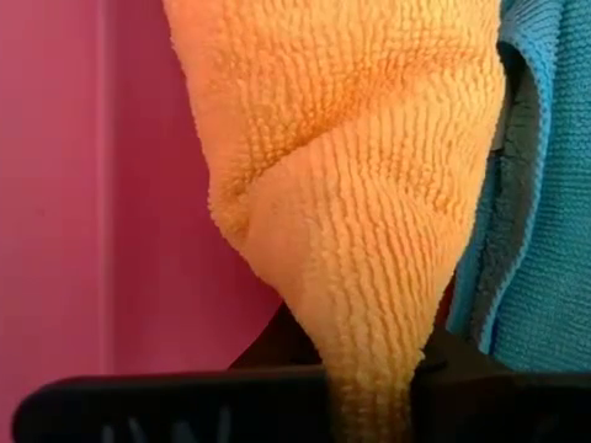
[request] Taking 90 millimetres as the threshold, is pixel x=498, y=327 beyond it from the camera?
[reply] Yes
[request] Give me the depth of the orange towel @ x=366, y=326. [millimeters] Reply in plain English.
[reply] Roughly 61 millimetres.
[request] What's the depth of pixel x=353, y=372 in this frame? [millimeters] Reply in plain English.
[reply] 60 millimetres or so.
[request] What depth does the camera see pixel x=402, y=60 at? [millimeters] Reply in plain English.
[reply] The camera is 70 millimetres from pixel x=402, y=60.
